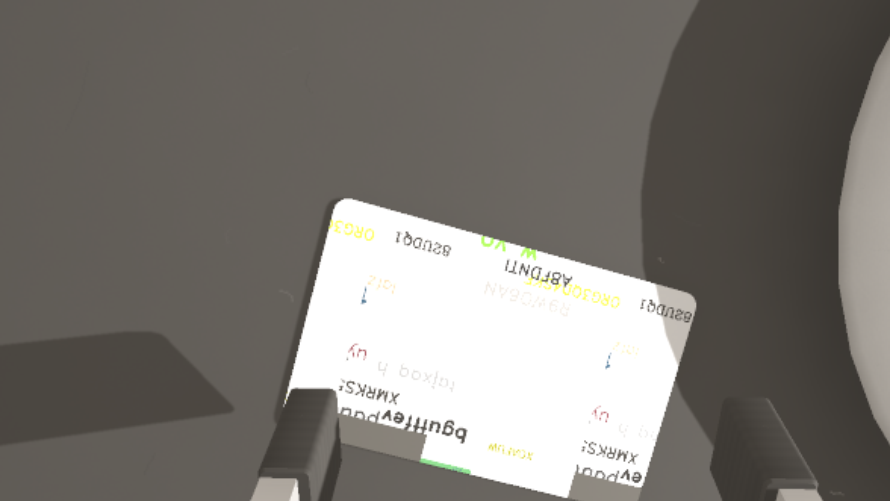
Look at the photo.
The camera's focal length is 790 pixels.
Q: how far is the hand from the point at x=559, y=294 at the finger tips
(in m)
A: Roughly 0.049 m
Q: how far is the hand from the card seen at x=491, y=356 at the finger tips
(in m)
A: Roughly 0.043 m
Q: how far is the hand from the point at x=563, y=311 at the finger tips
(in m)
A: Roughly 0.048 m
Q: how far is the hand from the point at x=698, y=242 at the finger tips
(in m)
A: Roughly 0.071 m
